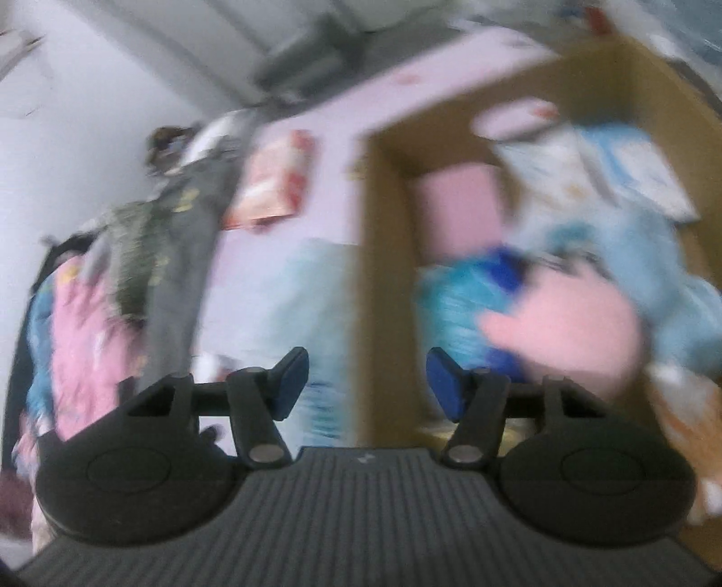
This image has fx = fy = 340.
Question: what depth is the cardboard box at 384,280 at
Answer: 233 millimetres

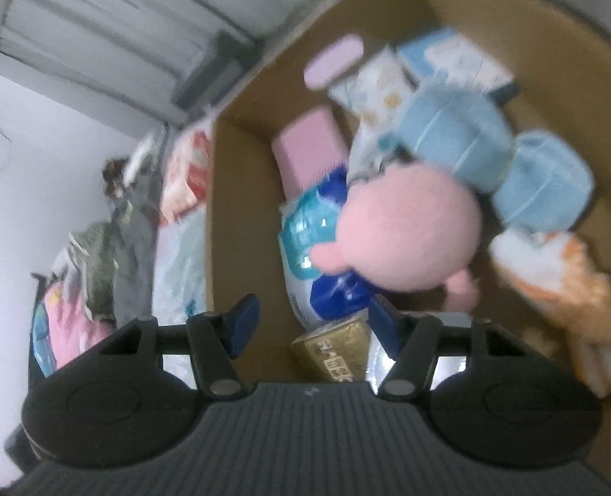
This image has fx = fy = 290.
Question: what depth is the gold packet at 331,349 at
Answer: 206 millimetres

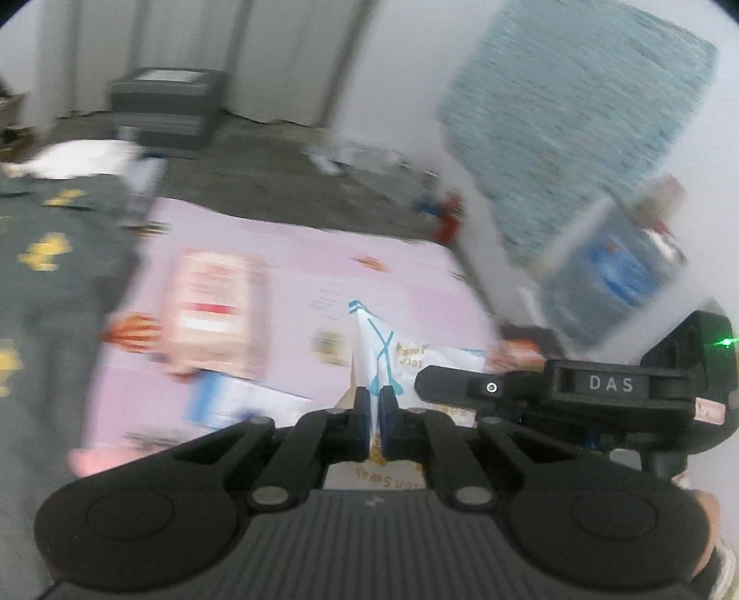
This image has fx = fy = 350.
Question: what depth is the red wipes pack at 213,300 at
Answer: 386 millimetres

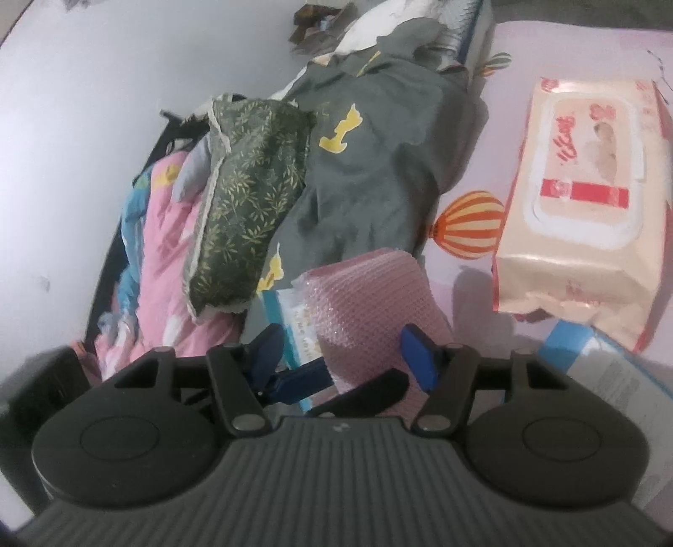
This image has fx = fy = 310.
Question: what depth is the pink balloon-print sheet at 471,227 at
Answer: 243 millimetres

